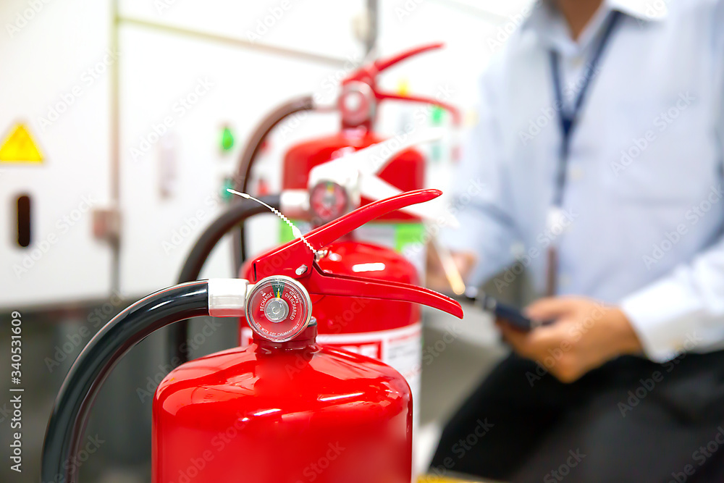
### Not the length, the width: how wide is the white shirt cuff at column 663, row 319?
3.0 in

### When you look at this photo, can you tell me which of the two, the white shirt cuff at column 663, row 319 or the red squeeze lever at column 350, row 285, is positioned farther away from the camera that took it?
the white shirt cuff

### Tell me how far into the scene the lanyard sits, measured from the camera.
34.7 in

